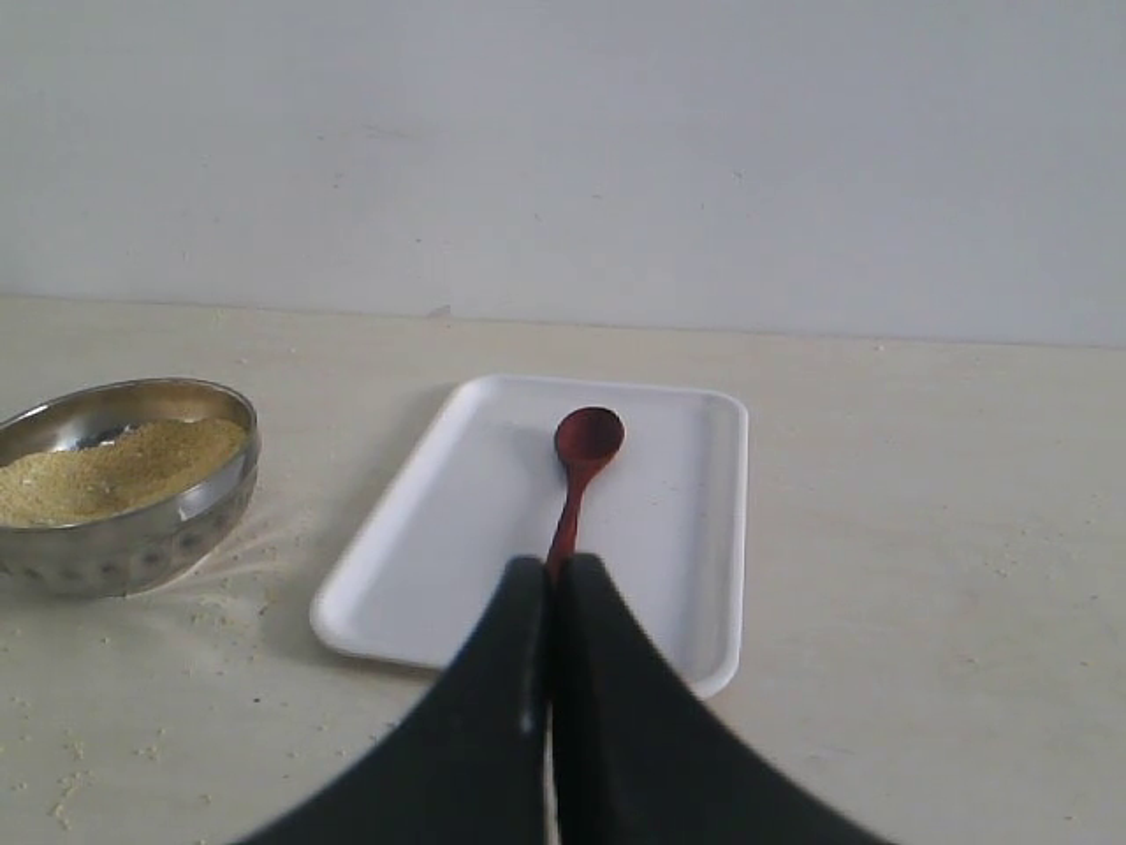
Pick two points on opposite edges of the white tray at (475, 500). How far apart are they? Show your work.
Real size ~ 19.7 cm
Edges: (375, 508), (743, 547)
Size in the image = sqrt((743 - 375)**2 + (547 - 508)**2) = 370 px
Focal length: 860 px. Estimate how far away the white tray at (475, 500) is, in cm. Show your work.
Depth = focal length * real size / size in the image = 860 * 19.7 / 370 = 45.8 cm
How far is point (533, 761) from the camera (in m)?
0.072
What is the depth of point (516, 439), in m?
0.550
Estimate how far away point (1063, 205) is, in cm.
59.8
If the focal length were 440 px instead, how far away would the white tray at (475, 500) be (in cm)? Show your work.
Depth = focal length * real size / size in the image = 440 * 19.7 / 370 = 23.4 cm
